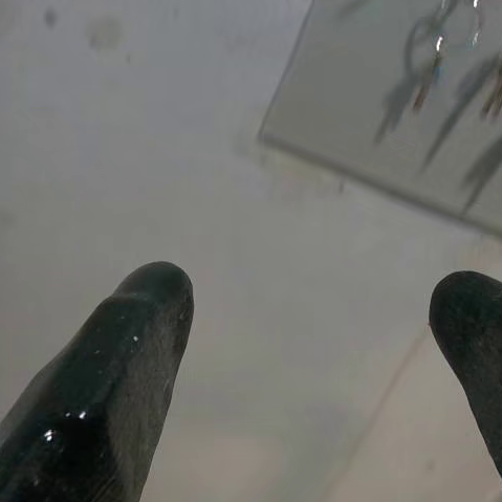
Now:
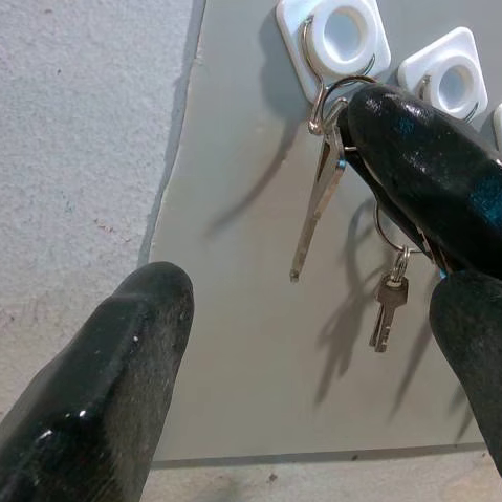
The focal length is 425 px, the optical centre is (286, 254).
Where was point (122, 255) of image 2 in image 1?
[293, 21]
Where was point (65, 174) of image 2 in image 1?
out of view
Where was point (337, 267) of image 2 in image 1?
[401, 55]
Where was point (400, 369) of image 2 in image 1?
[431, 138]
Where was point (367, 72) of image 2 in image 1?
out of view
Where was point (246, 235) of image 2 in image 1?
[354, 22]
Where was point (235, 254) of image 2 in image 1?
[346, 32]
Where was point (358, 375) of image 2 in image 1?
[403, 133]
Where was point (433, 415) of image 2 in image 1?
[449, 183]
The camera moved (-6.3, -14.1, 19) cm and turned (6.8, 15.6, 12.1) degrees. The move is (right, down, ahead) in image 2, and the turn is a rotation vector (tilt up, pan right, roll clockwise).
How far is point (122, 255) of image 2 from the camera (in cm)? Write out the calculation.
Same point in image 1: (293, 21)
Lens distortion: small
Without the rotation = (293, 21) rotated by (-6.8, -15.6, -12.1) degrees = (134, 89)
Disparity in y = 89 − 255 = -166 px
Pixels from centre = 89 − 254 = -165 px
Depth = (focal length × move down − pixels from centre × move ahead) ÷ disparity = (425 × (-14.1) − (-165) × 19) ÷ (-166) = (-5992.5 − (-3135)) ÷ (-166) = -2857.5 ÷ (-166) = 17.2 cm
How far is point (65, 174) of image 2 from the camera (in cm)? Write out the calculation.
Same point in image 1: out of view, so can't triangulate
Estimated depth ≈ 15.3 cm
